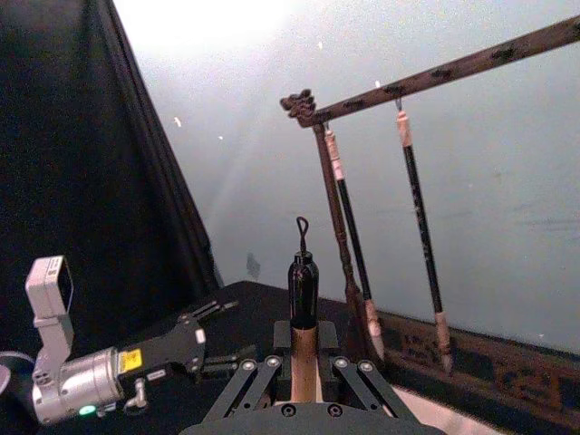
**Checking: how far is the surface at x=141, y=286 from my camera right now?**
1005 millimeters

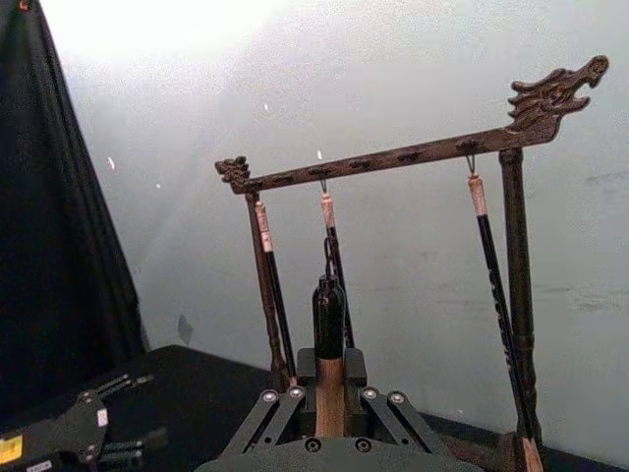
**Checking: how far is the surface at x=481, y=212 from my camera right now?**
245 millimeters

